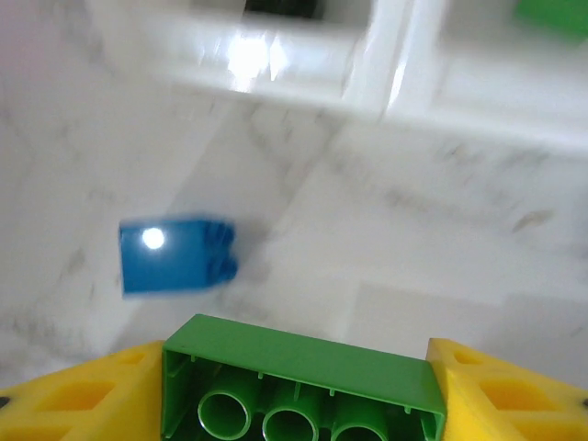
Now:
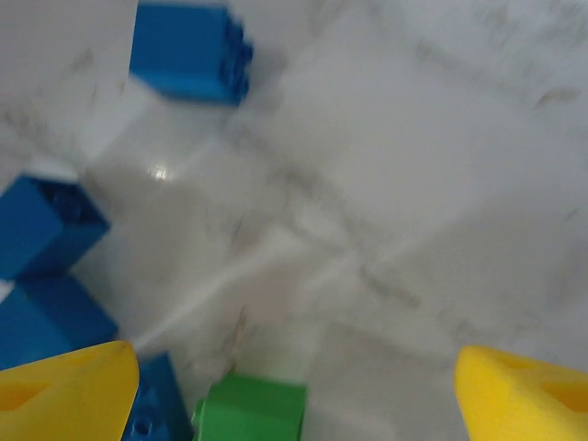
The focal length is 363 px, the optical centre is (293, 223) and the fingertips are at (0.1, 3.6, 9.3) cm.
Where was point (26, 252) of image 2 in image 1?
out of view
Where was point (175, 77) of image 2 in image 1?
[166, 291]
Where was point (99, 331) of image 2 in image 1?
out of view
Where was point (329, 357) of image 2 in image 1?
out of view
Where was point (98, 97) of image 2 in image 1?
[97, 294]
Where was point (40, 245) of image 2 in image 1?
out of view
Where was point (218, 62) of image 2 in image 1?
[204, 266]
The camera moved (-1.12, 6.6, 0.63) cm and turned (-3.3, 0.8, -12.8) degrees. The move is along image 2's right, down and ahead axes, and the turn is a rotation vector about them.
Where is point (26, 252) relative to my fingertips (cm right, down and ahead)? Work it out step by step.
In image 1: out of view, so can't triangulate
Depth by eye: about 15.1 cm
Right of the camera: about -11.3 cm
Down from the camera: about 1.2 cm
Offset = (right, down, depth) - fingertips = (-11.3, 1.2, 15.1) - (0.1, 3.6, 9.3) = (-11.4, -2.4, 5.8) cm
Between the fingers? no
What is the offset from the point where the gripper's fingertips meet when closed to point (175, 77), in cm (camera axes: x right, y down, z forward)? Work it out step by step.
In image 1: (166, 291)
Lens distortion: small
Corrected for the turn = (166, 291) rotated by (3.3, -0.8, 12.8) degrees = (152, 240)
Parallax in y = 240 - 77 = 163 px
Pixels from centre = 240 - 223 = 17 px
Depth = (focal length * move down - pixels from centre * move ahead) / parallax = (363 * 6.6 - 17 * 0.63) / 163 = (2395.8 - 10.71) / 163 = 2385.09 / 163 = 14.6 cm
Right of the camera = (x - centre x) * depth / focal length = (175 - 293) * 14.6 / 363 = -4.7 cm
Down from the camera = (y - centre y) * depth / focal length = (77 - 223) * 14.6 / 363 = -5.9 cm
Offset = (right, down, depth) - fingertips = (-4.7, -5.9, 14.6) - (0.1, 3.6, 9.3) = (-4.8, -9.5, 5.3) cm
Between the fingers? no
